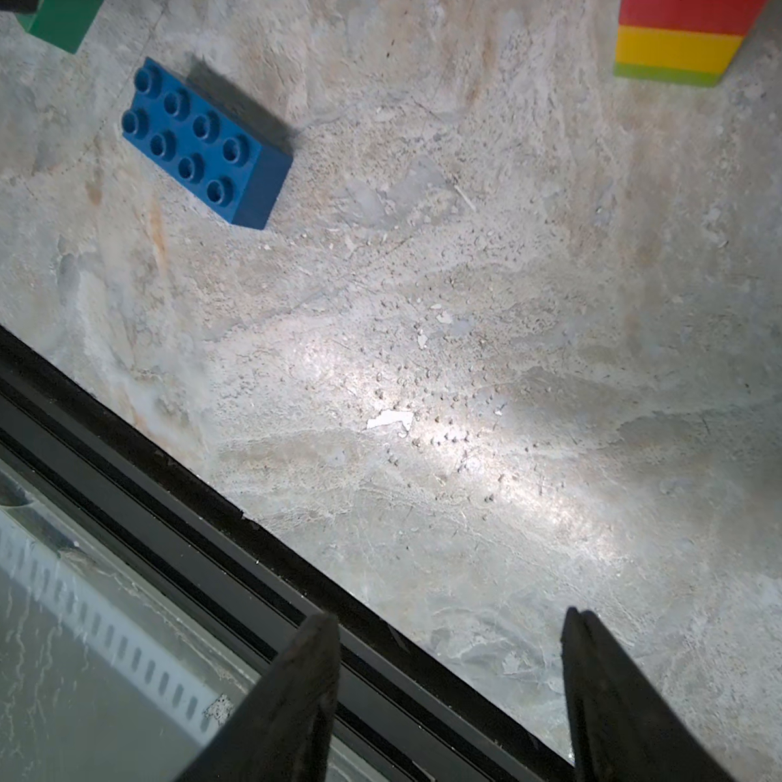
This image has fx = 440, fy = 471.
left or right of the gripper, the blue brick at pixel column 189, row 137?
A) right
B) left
B)
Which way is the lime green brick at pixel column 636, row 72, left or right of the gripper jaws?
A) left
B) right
B)
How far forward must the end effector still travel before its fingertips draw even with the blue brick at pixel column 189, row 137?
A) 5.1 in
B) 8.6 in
A)
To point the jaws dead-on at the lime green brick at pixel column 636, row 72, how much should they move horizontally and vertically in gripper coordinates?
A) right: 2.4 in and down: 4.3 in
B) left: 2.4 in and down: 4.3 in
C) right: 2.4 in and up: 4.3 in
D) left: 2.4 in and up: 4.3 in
C)
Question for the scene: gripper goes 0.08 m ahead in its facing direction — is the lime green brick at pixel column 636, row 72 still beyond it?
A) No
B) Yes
B)
